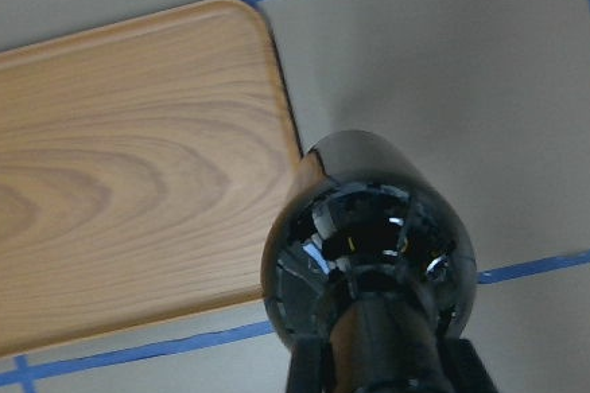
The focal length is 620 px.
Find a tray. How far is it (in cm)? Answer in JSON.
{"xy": [94, 178], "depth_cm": 46.8}
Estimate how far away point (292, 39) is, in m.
0.456
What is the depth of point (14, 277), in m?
0.478
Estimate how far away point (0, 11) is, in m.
0.464
